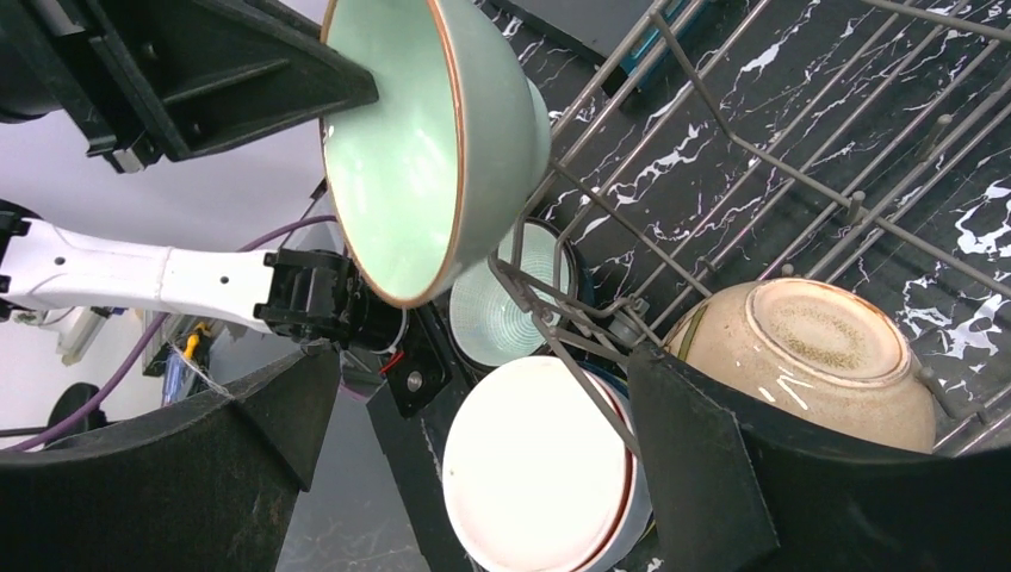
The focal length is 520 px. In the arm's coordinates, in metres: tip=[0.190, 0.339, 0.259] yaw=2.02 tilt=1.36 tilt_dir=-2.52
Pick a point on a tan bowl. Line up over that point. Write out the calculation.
Tan bowl: at (788, 339)
Going straight down, the gripper lands at: (732, 440)
Gap right in the picture ≈ 0.064 m
Gap up in the picture ≈ 0.018 m
Picture right, in the arm's axes = (cos(yaw), sin(yaw)) = (cos(2.02), sin(2.02)) = (-0.434, 0.901)
Picture up, in the arm's axes = (-sin(yaw), cos(yaw)) = (-0.901, -0.434)
Move = gap right * picture right + gap up * picture up = 0.064 * (-0.434, 0.901) + 0.018 * (-0.901, -0.434) = (-0.044, 0.050) m
Target = tip + move = (0.190, 0.339) + (-0.044, 0.050) = (0.146, 0.389) m
Distance to move = sqrt((-0.044)^2 + 0.050^2) = 0.067 m
Lined up to begin with (within 0.02 m)? 0.067 >= 0.02, so no
